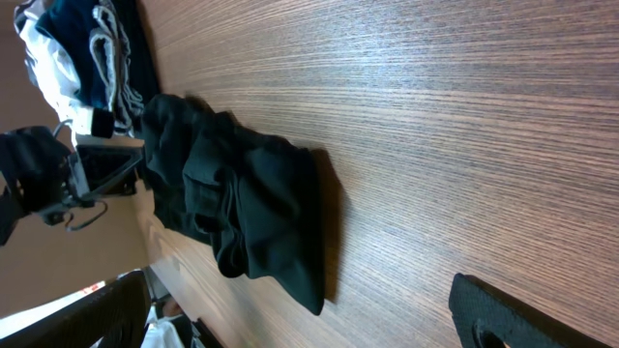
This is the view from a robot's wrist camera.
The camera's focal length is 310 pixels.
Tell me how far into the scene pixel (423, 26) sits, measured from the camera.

168 mm

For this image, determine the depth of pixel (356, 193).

237 mm

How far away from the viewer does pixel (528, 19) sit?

134 mm

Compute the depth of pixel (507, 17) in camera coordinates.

139 mm

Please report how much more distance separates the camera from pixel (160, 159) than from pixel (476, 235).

154 mm

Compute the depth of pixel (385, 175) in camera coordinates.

213 mm

